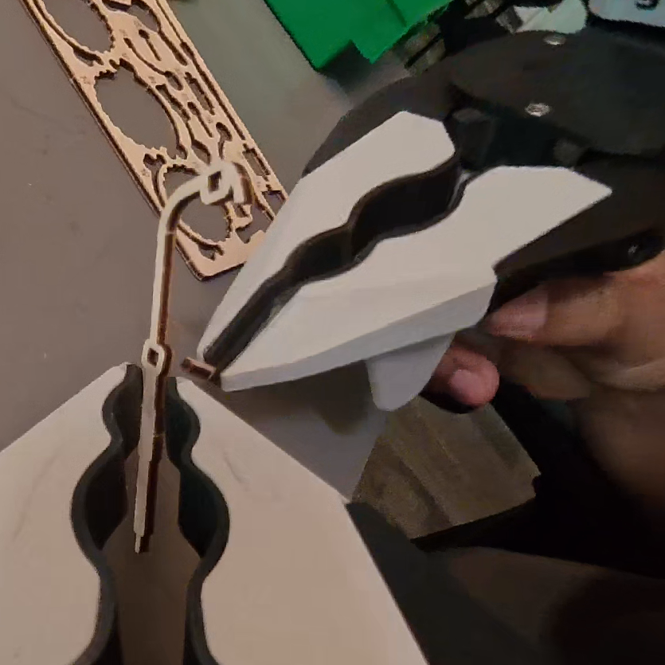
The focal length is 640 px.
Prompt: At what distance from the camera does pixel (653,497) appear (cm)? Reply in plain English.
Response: Approximately 33.7 cm.

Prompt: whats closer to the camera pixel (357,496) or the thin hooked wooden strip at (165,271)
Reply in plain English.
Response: the thin hooked wooden strip at (165,271)

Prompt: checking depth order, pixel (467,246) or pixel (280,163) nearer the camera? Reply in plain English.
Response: Pixel (467,246), by the look of it.

